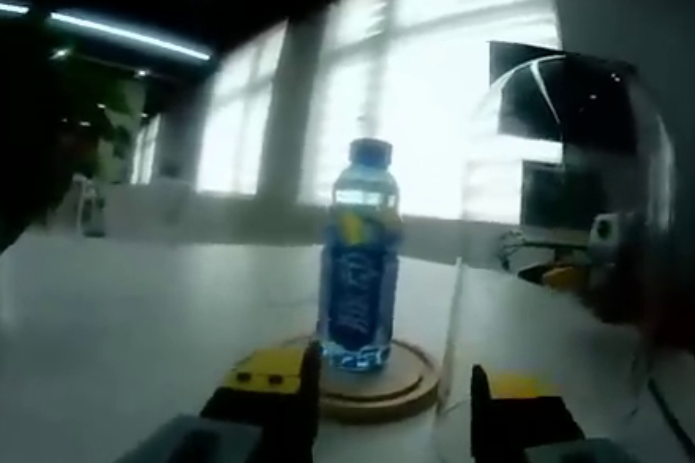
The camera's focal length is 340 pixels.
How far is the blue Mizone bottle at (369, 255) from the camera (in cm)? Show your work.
Real size ≈ 6.5 cm
Endpoints: (322, 251), (396, 258)
Size in pixels = √((396 − 322)² + (258 − 251)²) = 74 px
Distance = focal length × real size ÷ size in pixels = 340 × 6.5 ÷ 74 = 29.9 cm
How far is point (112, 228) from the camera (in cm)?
87.4
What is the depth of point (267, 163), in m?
2.749
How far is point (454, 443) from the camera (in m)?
0.200
